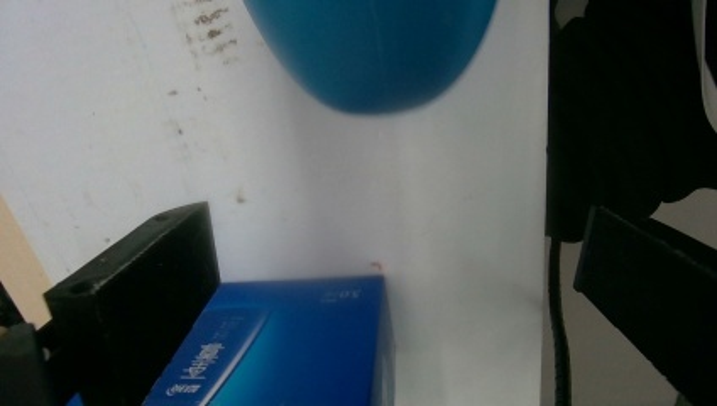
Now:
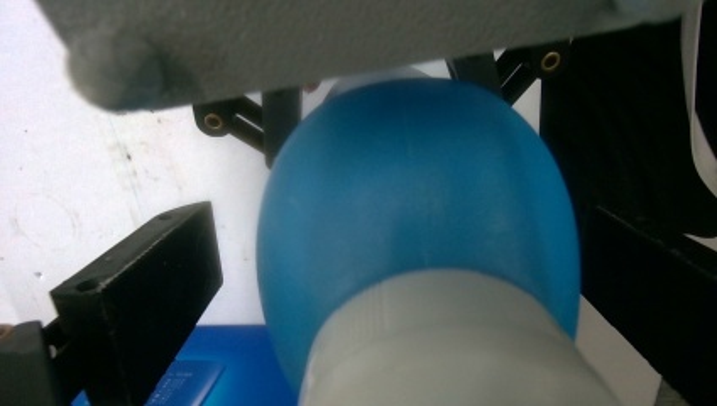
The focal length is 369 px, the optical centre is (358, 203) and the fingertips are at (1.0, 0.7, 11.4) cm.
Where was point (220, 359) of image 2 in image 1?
[267, 306]
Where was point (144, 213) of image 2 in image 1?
[195, 182]
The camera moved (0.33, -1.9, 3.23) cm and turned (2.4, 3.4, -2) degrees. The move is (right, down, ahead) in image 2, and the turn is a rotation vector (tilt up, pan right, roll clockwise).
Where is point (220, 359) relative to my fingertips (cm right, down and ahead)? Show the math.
In image 1: (267, 306)
Lens distortion: small
With the camera's turn undone = (267, 306) rotated by (-2.4, -3.4, 2) degrees = (238, 321)
Parallax in y = 321 - 359 = -38 px
Pixels from centre = 321 - 203 = 118 px
Depth = (focal length × move down - pixels from centre × move ahead) / parallax = (369 × (-1.9) - 118 × 3.23) / (-38) = (-701.1 - 381.14) / (-38) = -1082.24 / (-38) = 28.5 cm
Right of the camera = (x - centre x) × depth / focal length = (220 - 358) × 28.5 / 369 = -10.7 cm
Down from the camera = (y - centre y) × depth / focal length = (359 - 203) × 28.5 / 369 = 12.0 cm
Offset = (right, down, depth) - fingertips = (-10.7, 12.0, 28.5) - (1.0, 0.7, 11.4) = (-11.7, 11.3, 17.1) cm
If I closed now, would that point be between the fingertips? no
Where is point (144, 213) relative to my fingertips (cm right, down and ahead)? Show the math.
In image 1: (195, 182)
Lens distortion: small
With the camera's turn undone = (195, 182) rotated by (-2.4, -3.4, 2) degrees = (169, 191)
Parallax in x = 169 - 144 = 25 px
Pixels from centre = 169 - 358 = -189 px
Depth = (focal length × move right - pixels from centre × move ahead) / parallax = (369 × 0.33 - (-189) × 3.23) / 25 = (121.77 - (-610.47)) / 25 = 732.24 / 25 = 29.3 cm
Right of the camera ≈ -17.2 cm
Down from the camera ≈ 0.8 cm
Offset = (right, down, depth) - fingertips = (-17.2, 0.8, 29.3) - (1.0, 0.7, 11.4) = (-18.2, 0.1, 17.9) cm
If I closed now, would that point be between the fingertips? no
